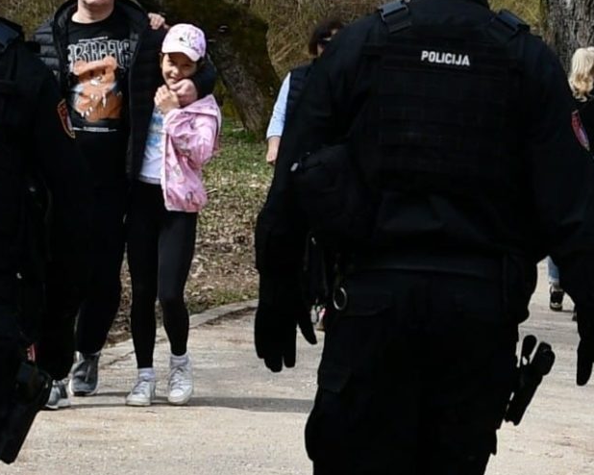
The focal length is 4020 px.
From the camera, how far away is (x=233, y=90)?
57324mm

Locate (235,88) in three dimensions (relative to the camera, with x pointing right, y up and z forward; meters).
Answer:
(-0.88, 2.12, 57.45)

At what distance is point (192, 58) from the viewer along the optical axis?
17.8 metres

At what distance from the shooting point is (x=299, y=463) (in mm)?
16586

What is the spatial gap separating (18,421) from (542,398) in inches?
462

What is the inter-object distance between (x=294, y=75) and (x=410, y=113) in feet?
30.0

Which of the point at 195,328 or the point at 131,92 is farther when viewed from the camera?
the point at 195,328

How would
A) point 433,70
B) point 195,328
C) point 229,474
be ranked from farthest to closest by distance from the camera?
point 195,328 > point 229,474 > point 433,70

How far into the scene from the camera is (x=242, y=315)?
2579cm

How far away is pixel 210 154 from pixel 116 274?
83cm

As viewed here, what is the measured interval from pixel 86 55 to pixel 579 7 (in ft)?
57.4

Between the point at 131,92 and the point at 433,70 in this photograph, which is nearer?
the point at 433,70

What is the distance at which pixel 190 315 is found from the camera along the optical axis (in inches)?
1006

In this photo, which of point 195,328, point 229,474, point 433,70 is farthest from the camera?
point 195,328

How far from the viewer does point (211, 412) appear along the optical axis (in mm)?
18645

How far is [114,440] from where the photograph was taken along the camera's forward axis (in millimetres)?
17002

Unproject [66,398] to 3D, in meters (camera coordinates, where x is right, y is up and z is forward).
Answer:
(-1.07, -0.75, 18.72)

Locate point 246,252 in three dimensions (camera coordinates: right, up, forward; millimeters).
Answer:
(-427, -126, 34095)

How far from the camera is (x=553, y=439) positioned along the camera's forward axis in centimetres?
1856

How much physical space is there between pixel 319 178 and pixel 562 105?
2.05 ft

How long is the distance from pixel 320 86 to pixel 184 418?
28.7 feet

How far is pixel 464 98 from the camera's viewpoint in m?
9.40
